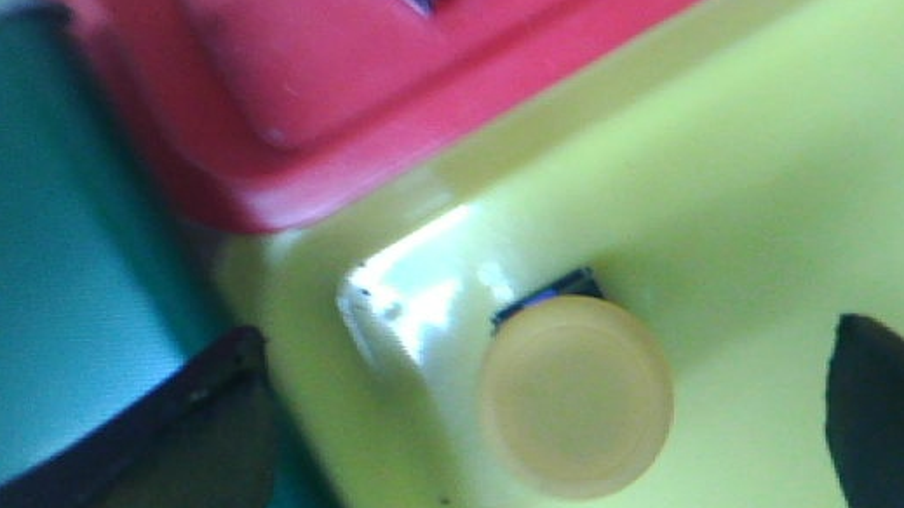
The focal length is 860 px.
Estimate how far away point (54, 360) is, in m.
0.174
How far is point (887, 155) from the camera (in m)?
0.241
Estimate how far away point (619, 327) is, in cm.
16.7
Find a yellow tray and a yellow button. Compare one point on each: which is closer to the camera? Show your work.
Yellow tray: pixel (868, 131), depth ≈ 24.2 cm
Yellow button: pixel (577, 378), depth ≈ 16.6 cm
Comparison: 16.6 < 24.2
Closer: yellow button
